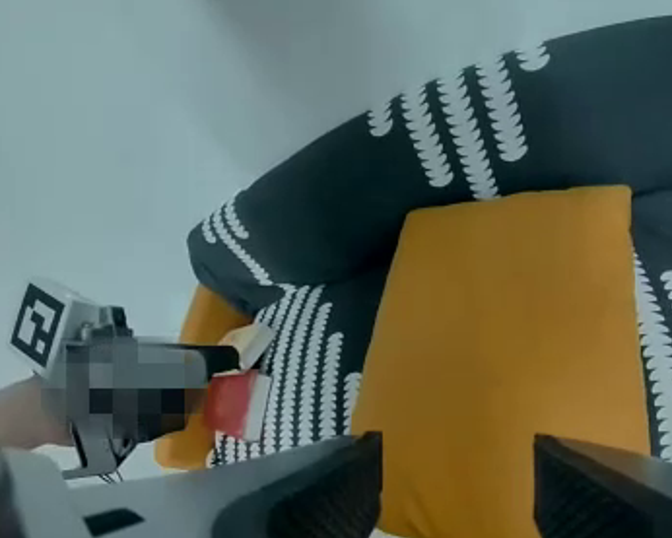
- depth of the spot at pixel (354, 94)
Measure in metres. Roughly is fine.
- Approximately 0.50 metres.
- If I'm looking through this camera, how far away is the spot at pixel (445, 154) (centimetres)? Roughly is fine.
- Approximately 46 centimetres.
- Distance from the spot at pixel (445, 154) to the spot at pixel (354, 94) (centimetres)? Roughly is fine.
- Approximately 20 centimetres.
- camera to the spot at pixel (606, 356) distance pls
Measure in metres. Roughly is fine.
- Approximately 0.20 metres.
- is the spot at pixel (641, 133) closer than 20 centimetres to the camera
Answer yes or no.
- No.
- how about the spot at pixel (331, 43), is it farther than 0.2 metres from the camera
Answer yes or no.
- Yes.
